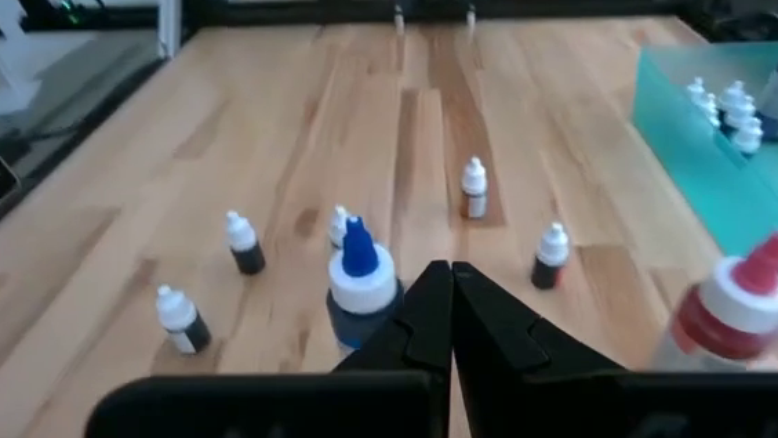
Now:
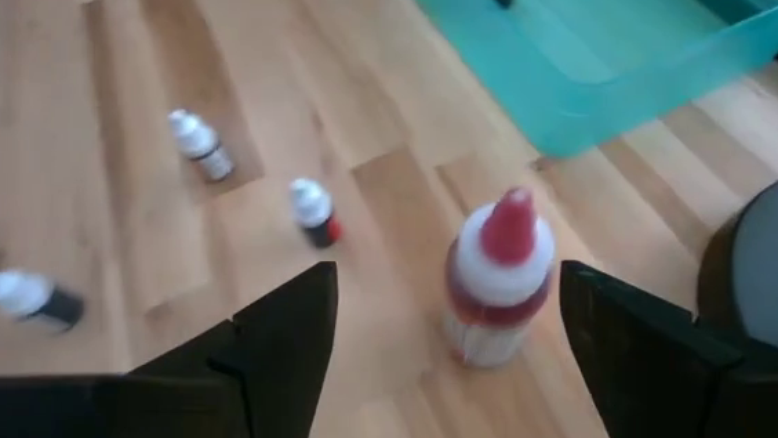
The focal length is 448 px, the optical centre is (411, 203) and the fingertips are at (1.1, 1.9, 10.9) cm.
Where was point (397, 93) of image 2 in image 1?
[624, 208]
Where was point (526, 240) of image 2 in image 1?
out of view
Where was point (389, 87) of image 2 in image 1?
[618, 202]
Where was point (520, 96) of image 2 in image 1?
[745, 234]
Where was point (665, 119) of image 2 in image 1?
out of view
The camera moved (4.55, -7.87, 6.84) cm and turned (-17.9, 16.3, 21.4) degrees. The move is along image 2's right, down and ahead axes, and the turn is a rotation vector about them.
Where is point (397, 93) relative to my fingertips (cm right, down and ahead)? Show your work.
In image 1: (624, 208)
Lens distortion: small
With the camera's turn undone = (624, 208) rotated by (17.9, -16.3, -21.4) degrees = (456, 17)
Parallax in y = 17 - 93 = -76 px
Pixels from centre = 17 - 203 = -186 px
Depth = (focal length * move down - pixels from centre * move ahead) / parallax = (448 * (-7.87) - (-186) * 6.84) / (-76) = (-3525.76 - (-1272.24)) / (-76) = -2253.52 / (-76) = 29.7 cm
Right of the camera = (x - centre x) * depth / focal length = (397 - 411) * 29.7 / 448 = -0.9 cm
Down from the camera = (y - centre y) * depth / focal length = (93 - 203) * 29.7 / 448 = -7.3 cm
From the fingertips = (right, down, depth) - fingertips = (-0.9, -7.3, 29.7) - (1.1, 1.9, 10.9) = (-2.0, -9.2, 18.8) cm
If I closed now, would that point be between the fingertips? no
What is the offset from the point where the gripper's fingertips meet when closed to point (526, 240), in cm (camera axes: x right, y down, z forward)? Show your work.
In image 1: out of view, so can't triangulate
Estimated depth ~ 11.5 cm
Right of the camera = (x - centre x) * depth / focal length = (526 - 411) * 11.5 / 448 = 3.0 cm
Down from the camera = (y - centre y) * depth / focal length = (240 - 203) * 11.5 / 448 = 0.9 cm
From the fingertips = (right, down, depth) - fingertips = (3.0, 0.9, 11.5) - (1.1, 1.9, 10.9) = (1.9, -1.0, 0.6) cm
If I closed now, would that point be between the fingertips? maybe
